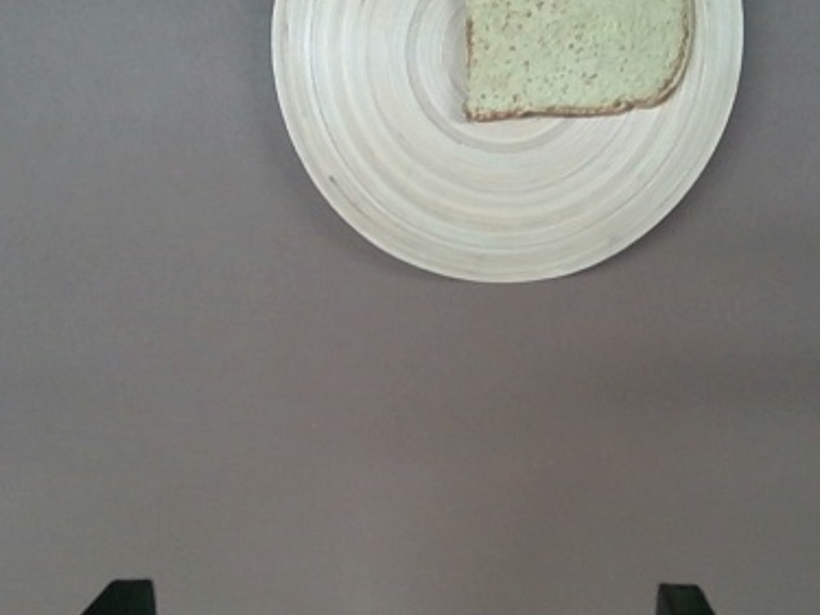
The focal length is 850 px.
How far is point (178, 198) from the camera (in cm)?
61.8
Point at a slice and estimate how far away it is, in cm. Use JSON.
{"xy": [576, 18], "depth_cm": 54.3}
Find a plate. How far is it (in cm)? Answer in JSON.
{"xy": [523, 200], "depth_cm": 58.6}
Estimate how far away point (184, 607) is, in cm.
69.1
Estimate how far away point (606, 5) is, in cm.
53.7
